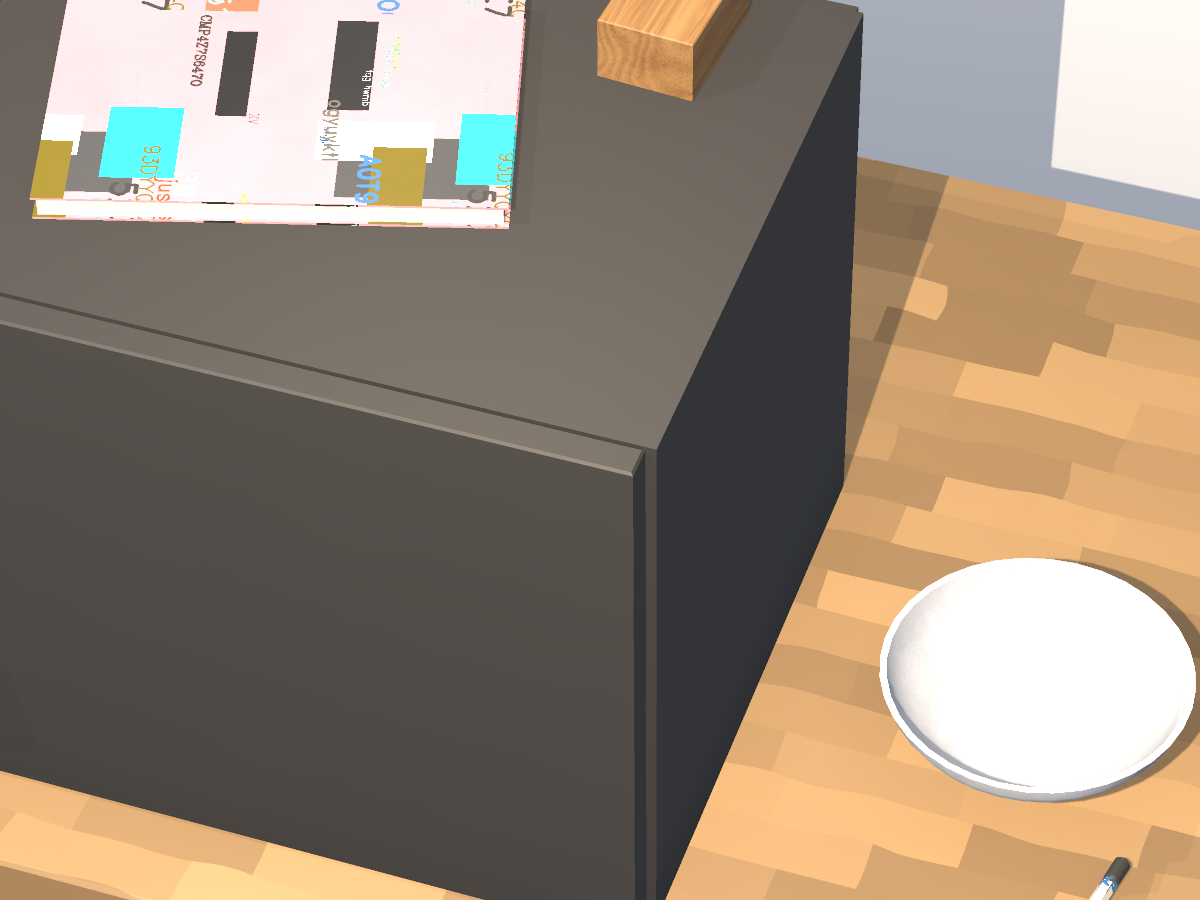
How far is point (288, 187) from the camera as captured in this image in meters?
1.77

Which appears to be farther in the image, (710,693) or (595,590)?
(710,693)

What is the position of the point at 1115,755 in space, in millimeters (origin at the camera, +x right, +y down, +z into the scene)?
(217, 129, 1926)

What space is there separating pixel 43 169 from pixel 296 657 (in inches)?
8.53

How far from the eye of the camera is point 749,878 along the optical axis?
1.89m

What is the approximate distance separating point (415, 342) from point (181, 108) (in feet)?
0.51

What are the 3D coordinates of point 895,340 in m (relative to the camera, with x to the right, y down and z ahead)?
(0.137, -0.051, 2.113)

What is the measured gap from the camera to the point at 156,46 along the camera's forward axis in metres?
1.82

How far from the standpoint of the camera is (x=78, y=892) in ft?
6.22

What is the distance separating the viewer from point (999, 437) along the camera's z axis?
6.786ft

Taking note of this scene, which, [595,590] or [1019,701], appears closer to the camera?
[595,590]

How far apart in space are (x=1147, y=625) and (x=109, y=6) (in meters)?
0.51

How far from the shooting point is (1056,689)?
76.98 inches

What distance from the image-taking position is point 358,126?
5.874 feet

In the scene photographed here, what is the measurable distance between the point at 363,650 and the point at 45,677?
0.16 meters

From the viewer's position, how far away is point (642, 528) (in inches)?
67.12

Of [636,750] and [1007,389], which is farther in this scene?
[1007,389]
